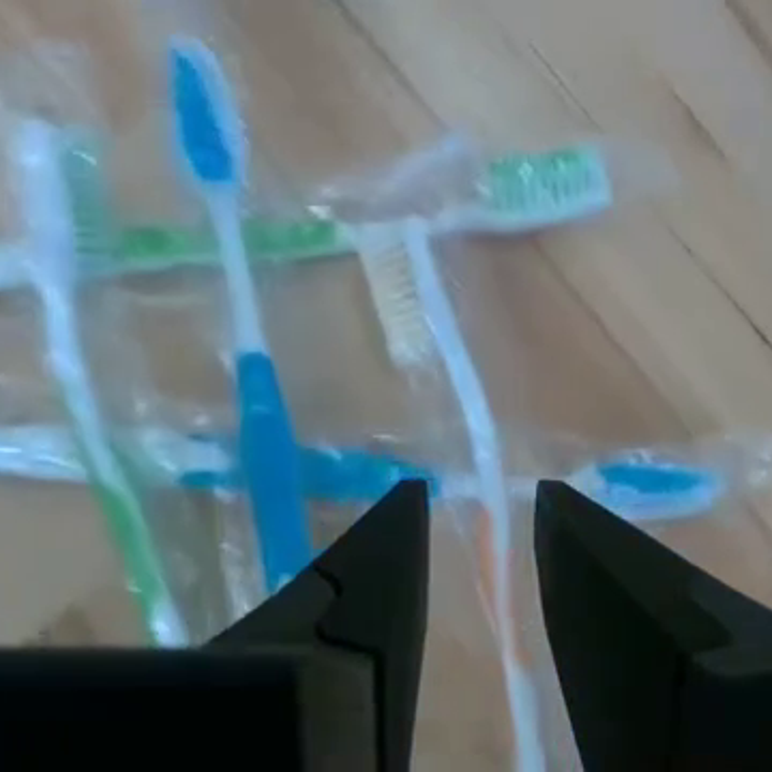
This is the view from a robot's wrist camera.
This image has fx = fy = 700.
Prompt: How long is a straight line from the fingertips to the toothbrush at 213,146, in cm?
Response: Roughly 9.1 cm.

